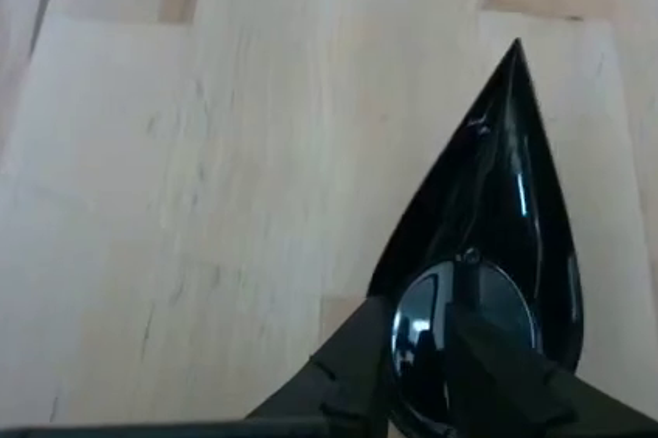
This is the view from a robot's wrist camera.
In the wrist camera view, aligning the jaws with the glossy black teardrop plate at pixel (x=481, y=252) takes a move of 1.3 cm right and 1.3 cm up.
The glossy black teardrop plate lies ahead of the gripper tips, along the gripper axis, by 0.8 cm.
